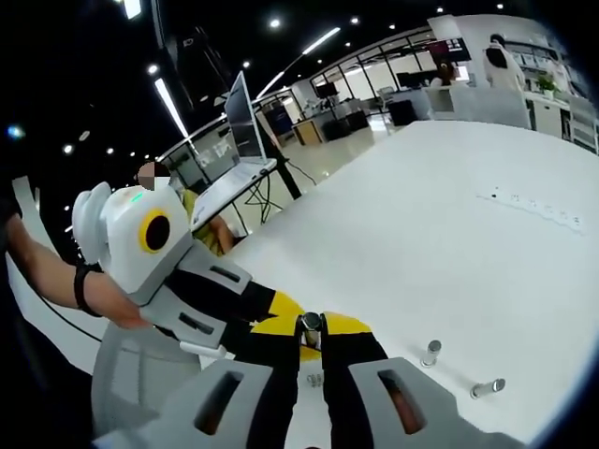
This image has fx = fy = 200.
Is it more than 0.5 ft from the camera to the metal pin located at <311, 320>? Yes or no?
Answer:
No.
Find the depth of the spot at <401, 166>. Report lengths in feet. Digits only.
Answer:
1.6
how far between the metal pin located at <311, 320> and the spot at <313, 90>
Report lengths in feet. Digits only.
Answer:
21.3
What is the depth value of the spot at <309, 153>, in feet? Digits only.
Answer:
14.1
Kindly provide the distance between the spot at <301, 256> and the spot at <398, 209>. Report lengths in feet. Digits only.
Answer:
0.7
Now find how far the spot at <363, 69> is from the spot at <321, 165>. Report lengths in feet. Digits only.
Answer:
12.3
